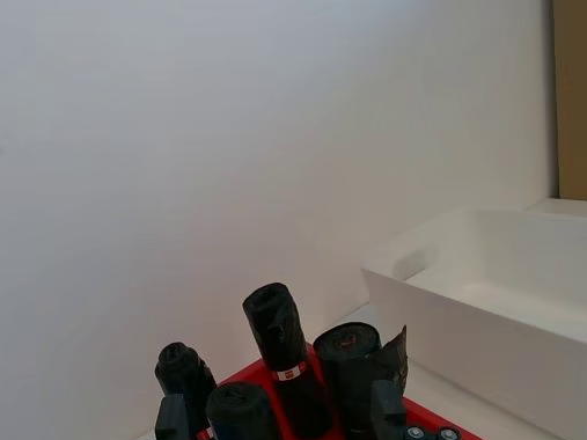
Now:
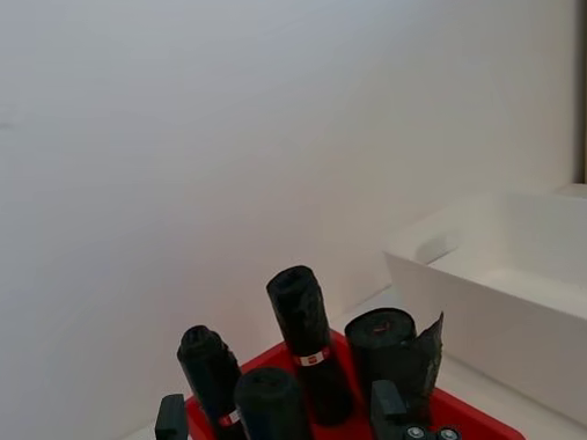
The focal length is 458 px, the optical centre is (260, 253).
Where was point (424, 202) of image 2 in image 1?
[401, 219]
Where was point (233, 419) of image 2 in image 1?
[210, 434]
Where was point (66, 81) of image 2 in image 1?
[48, 108]
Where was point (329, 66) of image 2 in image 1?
[304, 90]
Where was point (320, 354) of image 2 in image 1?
[296, 369]
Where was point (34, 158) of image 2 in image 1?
[17, 181]
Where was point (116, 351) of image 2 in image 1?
[98, 369]
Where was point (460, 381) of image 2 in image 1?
[430, 390]
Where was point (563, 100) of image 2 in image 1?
[533, 119]
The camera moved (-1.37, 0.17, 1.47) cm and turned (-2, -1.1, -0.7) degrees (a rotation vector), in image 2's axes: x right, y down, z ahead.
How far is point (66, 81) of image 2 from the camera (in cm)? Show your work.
Match in image 1: (48, 108)
Lens distortion: small
Without the rotation = (48, 108) rotated by (2, 1.1, 0.7) degrees = (58, 89)
Shift in x = 58 − 66 = -8 px, too small to triangulate
Depth by eye ≈ 41.7 cm
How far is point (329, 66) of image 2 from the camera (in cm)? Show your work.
Match in image 1: (304, 90)
Lens distortion: small
Without the rotation = (304, 90) rotated by (2, 1.1, 0.7) degrees = (316, 72)
Shift in x = 316 − 329 = -13 px
Pixels from centre = 316 − 260 = 56 px
Depth = (focal length × move right − pixels from centre × move ahead) / shift = (458 × (-1.37) − 56 × 1.47) / (-13) = (-627.46 − 82.32) / (-13) = -709.78 / (-13) = 54.6 cm
